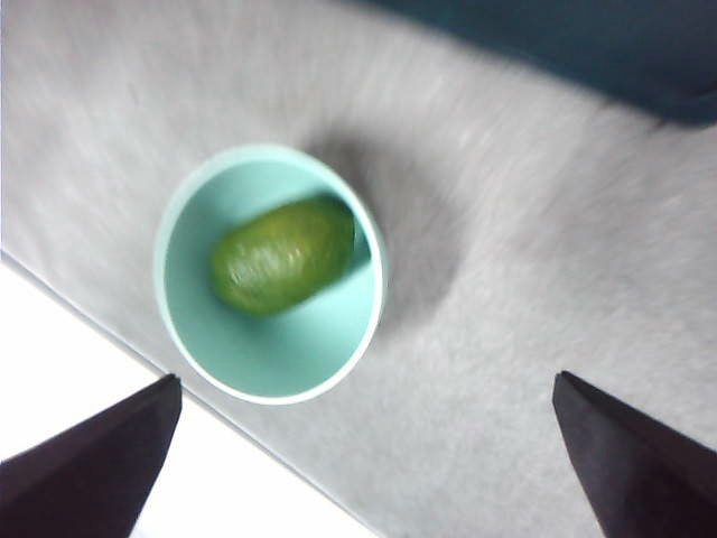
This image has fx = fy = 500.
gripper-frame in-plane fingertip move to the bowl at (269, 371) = 5.0 centimeters to the left and 6.9 centimeters down
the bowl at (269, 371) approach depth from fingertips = 11.5 centimeters
